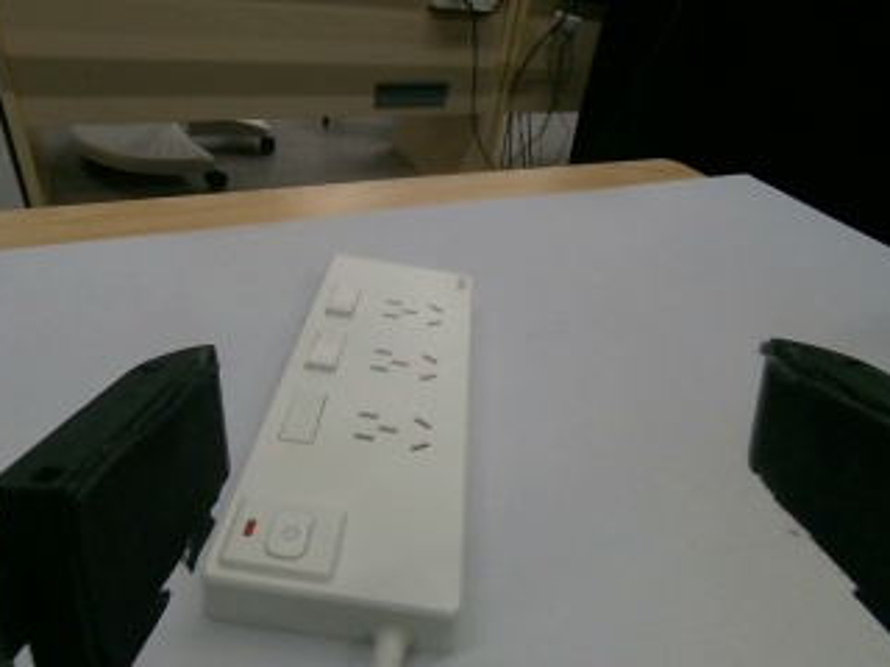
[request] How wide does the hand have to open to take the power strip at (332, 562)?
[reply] Around 8.3 cm, I'd say.
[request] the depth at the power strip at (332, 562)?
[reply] Approximately 20.2 cm.
